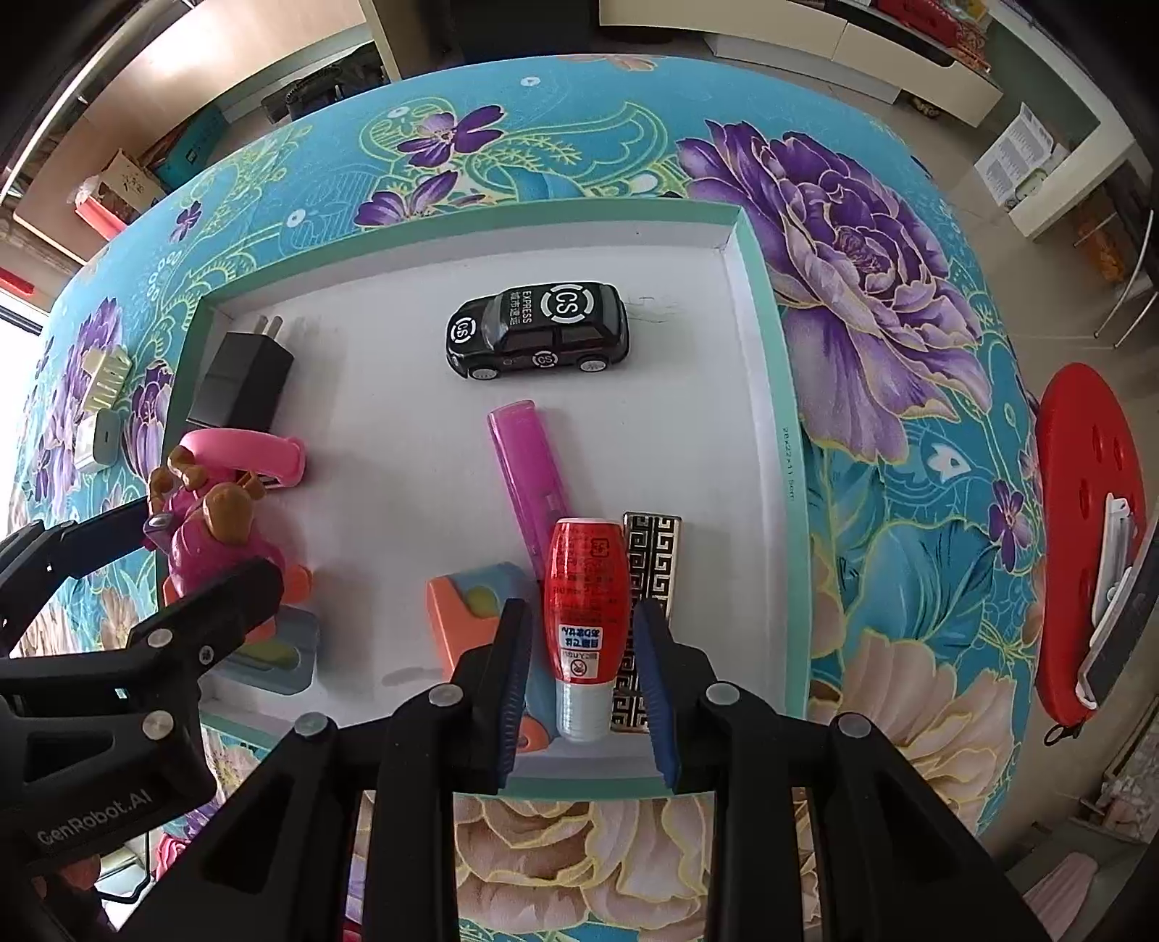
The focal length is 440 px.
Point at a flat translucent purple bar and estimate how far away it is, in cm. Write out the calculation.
Location: (529, 472)
Edge pixels: (510, 497), (562, 481)
Apparent span = sqrt((562 - 510)^2 + (497 - 481)^2) = 54 px
Actual span ≈ 2.0 cm
Distance from the camera = focal length * actual span / apparent span = 440 * 2.0 / 54 = 16.3 cm
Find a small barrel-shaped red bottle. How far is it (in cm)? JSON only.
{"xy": [585, 595], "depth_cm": 13.2}
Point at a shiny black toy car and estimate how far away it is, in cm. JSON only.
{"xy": [540, 330], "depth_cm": 15.0}
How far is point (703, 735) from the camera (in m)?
0.070
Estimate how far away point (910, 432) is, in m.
0.163
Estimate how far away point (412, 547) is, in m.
0.169
